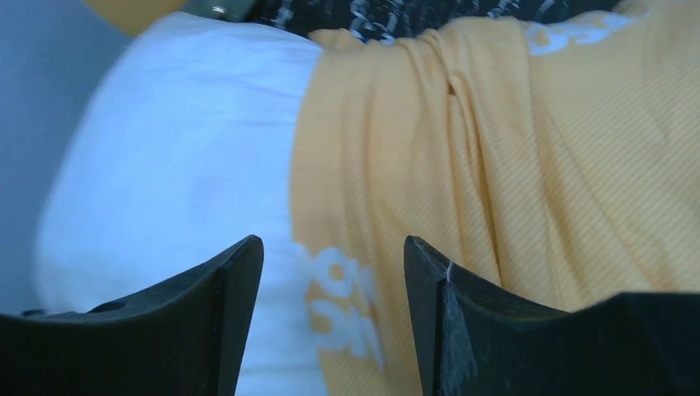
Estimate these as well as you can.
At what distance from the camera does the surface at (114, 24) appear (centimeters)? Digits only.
45.3
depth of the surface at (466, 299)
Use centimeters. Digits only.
7.9
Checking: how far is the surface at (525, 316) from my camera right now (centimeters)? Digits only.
6.3
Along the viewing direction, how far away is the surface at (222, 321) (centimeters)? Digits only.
10.2
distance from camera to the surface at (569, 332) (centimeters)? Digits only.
4.4
